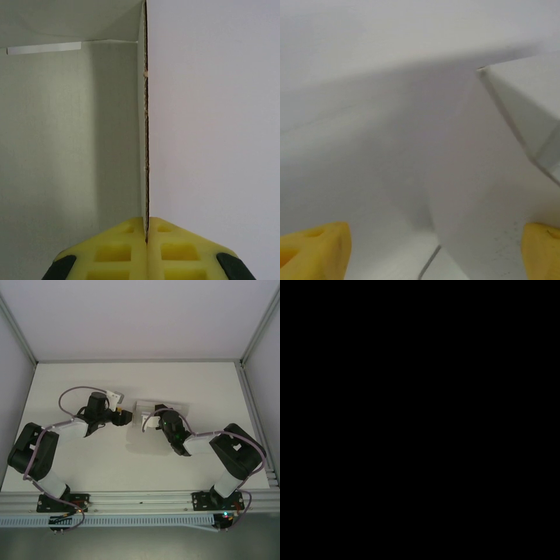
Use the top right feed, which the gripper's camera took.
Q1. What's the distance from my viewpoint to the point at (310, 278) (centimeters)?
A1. Roughly 6.8 cm.

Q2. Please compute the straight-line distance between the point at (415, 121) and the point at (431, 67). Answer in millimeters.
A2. Roughly 67 mm.

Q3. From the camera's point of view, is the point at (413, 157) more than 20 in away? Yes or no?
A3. No.

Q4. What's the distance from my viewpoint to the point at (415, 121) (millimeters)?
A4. Roughly 215 mm.

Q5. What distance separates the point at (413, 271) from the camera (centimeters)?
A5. Roughly 16.5 cm.

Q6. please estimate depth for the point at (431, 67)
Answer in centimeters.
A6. Roughly 24.8 cm.

